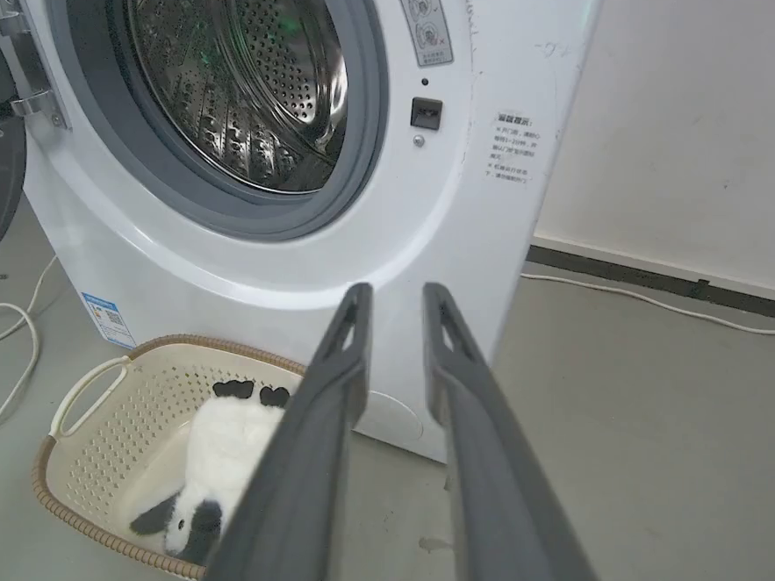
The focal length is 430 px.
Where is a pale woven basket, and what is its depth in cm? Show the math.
Pixel: (97, 453)
Opposite edges: (103, 544), (207, 338)
Size in the image = √((207 − 103)² + (544 − 338)²) = 231 px
Real size ≈ 25.0 cm
Depth = focal length × real size / size in the image = 430 × 25.0 / 231 = 46.5 cm
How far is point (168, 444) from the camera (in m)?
0.610
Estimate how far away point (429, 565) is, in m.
0.512
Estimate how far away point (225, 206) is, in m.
0.489
